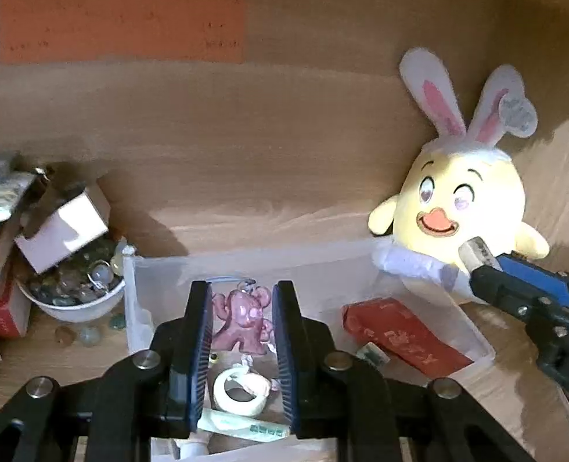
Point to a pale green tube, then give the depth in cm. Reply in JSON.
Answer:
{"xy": [239, 426], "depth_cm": 21.6}

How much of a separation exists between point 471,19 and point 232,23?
287mm

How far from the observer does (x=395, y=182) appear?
42.8 centimetres

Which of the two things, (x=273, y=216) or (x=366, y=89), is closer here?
(x=366, y=89)

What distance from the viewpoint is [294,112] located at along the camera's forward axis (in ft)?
1.07

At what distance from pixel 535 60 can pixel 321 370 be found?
0.43 meters

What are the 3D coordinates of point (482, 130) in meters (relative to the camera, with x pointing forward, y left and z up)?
(0.337, -0.221, 0.104)

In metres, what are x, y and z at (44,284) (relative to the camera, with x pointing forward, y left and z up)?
(0.232, 0.185, -0.046)

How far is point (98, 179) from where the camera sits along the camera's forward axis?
0.29 meters

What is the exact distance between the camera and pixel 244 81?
0.953ft

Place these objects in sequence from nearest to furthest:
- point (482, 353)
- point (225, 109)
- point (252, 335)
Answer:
point (252, 335) → point (482, 353) → point (225, 109)

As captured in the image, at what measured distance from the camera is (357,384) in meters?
0.07

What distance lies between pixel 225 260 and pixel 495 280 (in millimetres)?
199

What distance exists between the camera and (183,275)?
0.28 meters

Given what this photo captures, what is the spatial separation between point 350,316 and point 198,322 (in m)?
0.26

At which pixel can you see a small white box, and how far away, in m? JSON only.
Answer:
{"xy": [65, 228], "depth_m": 0.229}

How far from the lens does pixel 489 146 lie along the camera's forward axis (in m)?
0.33

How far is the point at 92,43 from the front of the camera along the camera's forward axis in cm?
22.2

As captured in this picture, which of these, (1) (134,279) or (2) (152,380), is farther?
(1) (134,279)

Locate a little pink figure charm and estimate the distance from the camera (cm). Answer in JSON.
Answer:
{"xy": [242, 318], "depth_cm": 12.6}

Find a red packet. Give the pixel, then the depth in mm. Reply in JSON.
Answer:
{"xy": [404, 345], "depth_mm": 282}
